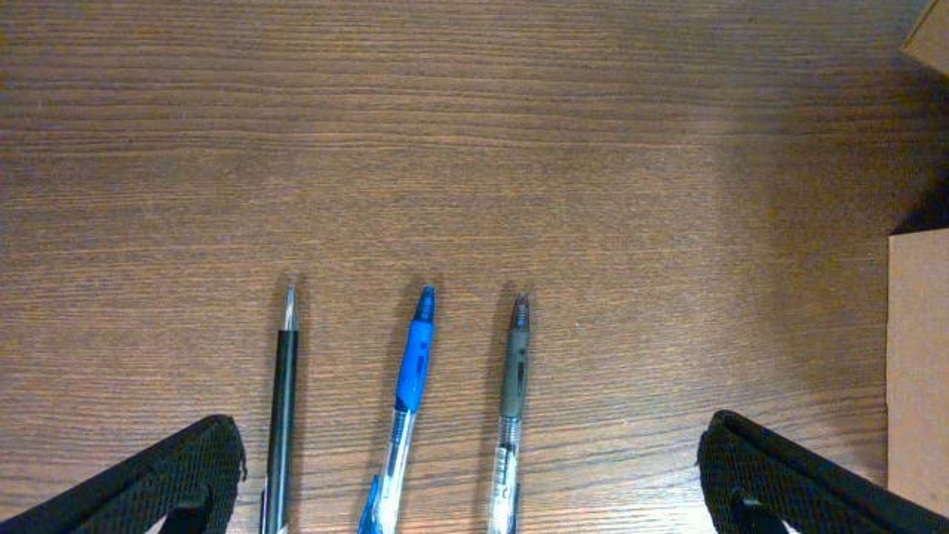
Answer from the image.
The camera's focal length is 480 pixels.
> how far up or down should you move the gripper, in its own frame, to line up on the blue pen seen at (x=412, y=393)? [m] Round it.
The up/down move of the end effector in its own frame that lines it up with the blue pen seen at (x=412, y=393) is 0.07 m down.
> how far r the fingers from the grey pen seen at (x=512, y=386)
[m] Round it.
Around 0.13 m to the grey pen seen at (x=512, y=386).
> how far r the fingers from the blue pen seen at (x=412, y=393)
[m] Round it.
Around 0.13 m to the blue pen seen at (x=412, y=393).
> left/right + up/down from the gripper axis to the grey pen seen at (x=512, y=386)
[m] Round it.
To line the gripper up with the grey pen seen at (x=512, y=386) in its own frame, it should move 0.02 m right and 0.07 m down.
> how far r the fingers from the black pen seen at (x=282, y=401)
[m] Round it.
Around 0.15 m to the black pen seen at (x=282, y=401).
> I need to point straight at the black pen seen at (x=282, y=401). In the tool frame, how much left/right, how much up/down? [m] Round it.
In the gripper's own frame, pointing the fingers straight at the black pen seen at (x=282, y=401) calls for a shift of 0.09 m left and 0.08 m down.
